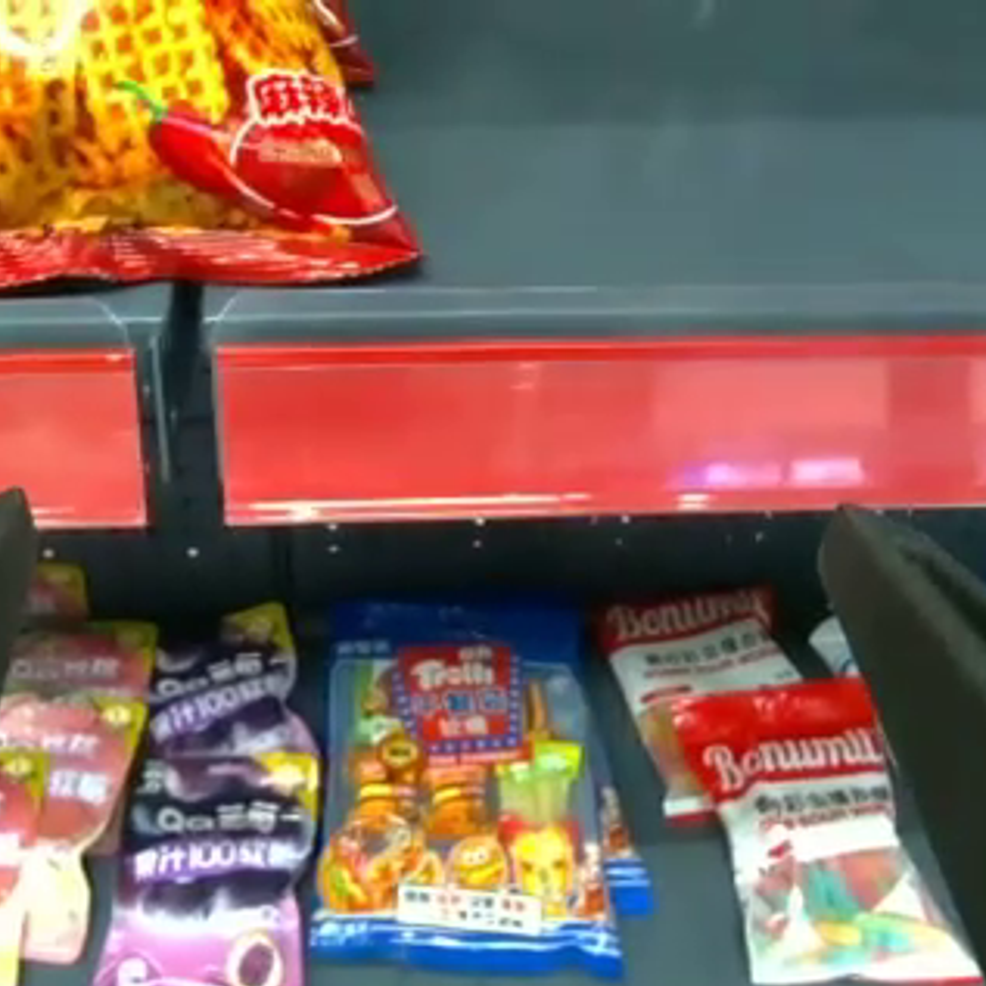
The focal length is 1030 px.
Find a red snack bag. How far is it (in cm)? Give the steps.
Position in the image: (785, 748)
Endpoints: (775, 687), (865, 978)
Span in the image = √((865 − 775)² + (978 − 687)²) = 305 px
True span ≈ 15.5 cm
Depth = focal length × true span / span in the image = 1030 × 15.5 / 305 = 52.3 cm
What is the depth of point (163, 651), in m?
0.618
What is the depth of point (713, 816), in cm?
55.5
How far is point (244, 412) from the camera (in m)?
0.210
